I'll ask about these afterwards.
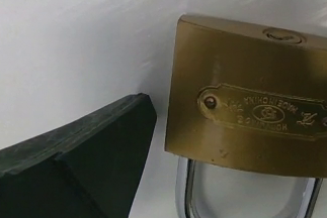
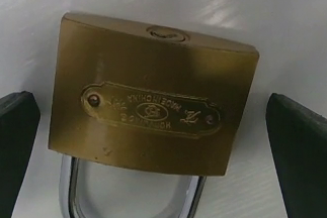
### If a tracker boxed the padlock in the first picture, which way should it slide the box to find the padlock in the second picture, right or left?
Left.

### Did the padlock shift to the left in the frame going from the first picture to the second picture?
Yes.

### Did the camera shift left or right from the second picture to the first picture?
Left.

